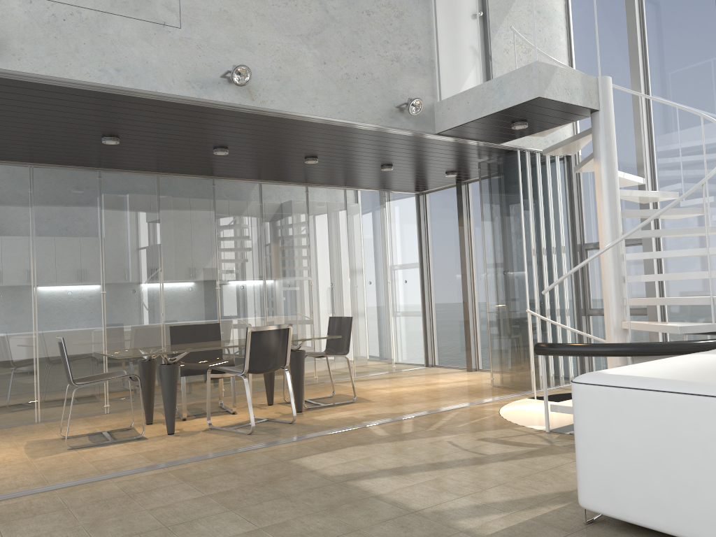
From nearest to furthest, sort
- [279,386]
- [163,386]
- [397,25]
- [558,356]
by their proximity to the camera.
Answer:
[163,386] → [397,25] → [558,356] → [279,386]

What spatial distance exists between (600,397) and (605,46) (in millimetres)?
5580

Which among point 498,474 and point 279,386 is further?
point 279,386

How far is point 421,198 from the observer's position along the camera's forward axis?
31.5ft

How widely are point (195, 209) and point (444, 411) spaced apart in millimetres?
3820

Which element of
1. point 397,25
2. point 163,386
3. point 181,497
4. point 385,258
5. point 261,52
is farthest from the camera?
point 385,258

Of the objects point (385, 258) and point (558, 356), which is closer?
point (558, 356)

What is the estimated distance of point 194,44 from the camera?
4713 mm

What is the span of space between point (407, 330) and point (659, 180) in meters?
4.10

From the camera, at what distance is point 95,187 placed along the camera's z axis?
6.84 meters

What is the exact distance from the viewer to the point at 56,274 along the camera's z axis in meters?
6.58

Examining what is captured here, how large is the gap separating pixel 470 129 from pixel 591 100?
1113mm

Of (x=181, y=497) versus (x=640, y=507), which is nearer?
(x=640, y=507)

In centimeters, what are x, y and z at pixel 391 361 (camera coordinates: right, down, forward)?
(48, 136, 904)

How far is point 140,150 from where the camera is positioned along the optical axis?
617cm

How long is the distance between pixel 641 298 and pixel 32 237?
19.6ft

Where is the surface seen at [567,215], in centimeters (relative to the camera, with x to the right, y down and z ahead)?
(248, -63, 734)

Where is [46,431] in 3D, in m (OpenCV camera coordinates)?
(-2.99, 1.56, 5.95)

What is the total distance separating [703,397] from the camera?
8.04 ft

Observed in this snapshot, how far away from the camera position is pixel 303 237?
8.33 meters

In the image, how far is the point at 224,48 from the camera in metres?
4.86

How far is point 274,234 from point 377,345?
7.31 feet

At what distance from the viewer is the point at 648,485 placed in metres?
2.64
